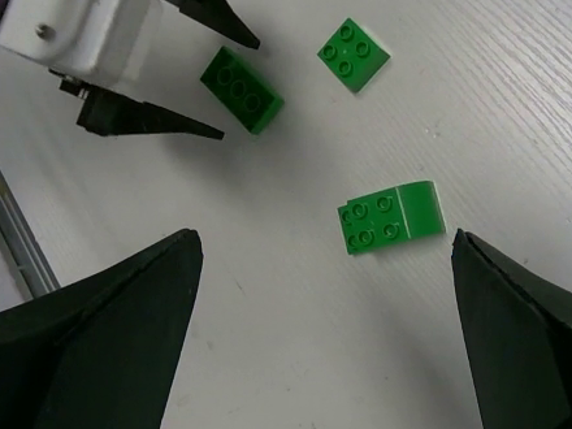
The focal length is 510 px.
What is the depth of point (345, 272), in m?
0.336
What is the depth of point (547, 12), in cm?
29.0
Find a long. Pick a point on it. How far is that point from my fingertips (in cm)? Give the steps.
Where the fingertips would meet: pixel (325, 244), depth ≈ 14.9 cm
Long: pixel (243, 90), depth ≈ 36.2 cm
Ahead = object depth - fingertip depth = 36.2 - 14.9 = 21.3 cm
Right of the fingertips ≈ -6.7 cm
Down from the fingertips ≈ -8.5 cm
Straight-line distance = sqrt(ahead^2 + right^2 + down^2) = sqrt(21.3^2 + (-6.7)^2 + (-8.5)^2) = 23.9 cm
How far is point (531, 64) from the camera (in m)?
0.293
